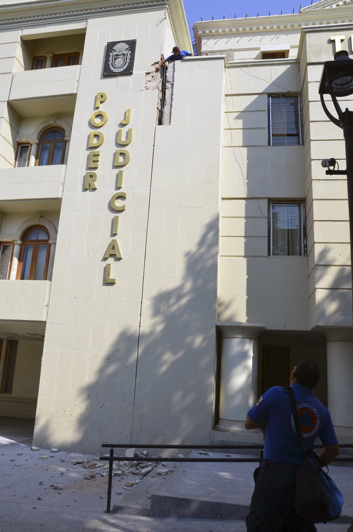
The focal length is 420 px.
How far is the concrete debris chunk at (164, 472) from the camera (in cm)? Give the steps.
Opposite edges: (155, 472), (171, 472)
Real size: about 31.3 cm
Apparent size = 171 - 155 = 16 px
Distance from the camera = focal length * real size / apparent size = 420 * 31.3 / 16 = 821.6 cm
